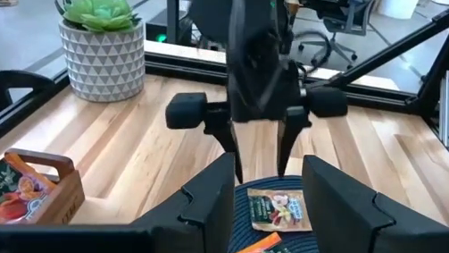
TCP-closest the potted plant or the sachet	The sachet
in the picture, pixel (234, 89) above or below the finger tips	Above
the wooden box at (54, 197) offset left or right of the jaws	20.5 cm to the left
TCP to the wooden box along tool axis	14.6 cm
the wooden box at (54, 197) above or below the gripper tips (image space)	Below
